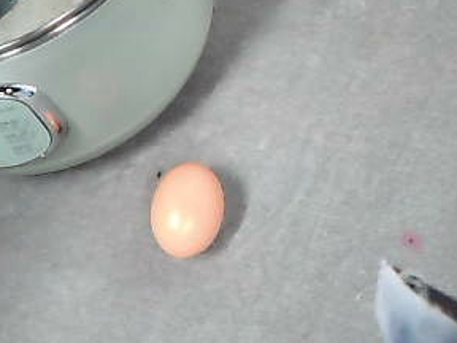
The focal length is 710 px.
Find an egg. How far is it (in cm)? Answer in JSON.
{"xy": [188, 205], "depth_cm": 41.0}
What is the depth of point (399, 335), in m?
0.126
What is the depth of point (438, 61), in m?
0.458
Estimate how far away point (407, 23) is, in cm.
47.9
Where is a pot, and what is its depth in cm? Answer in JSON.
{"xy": [15, 11], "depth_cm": 53.3}
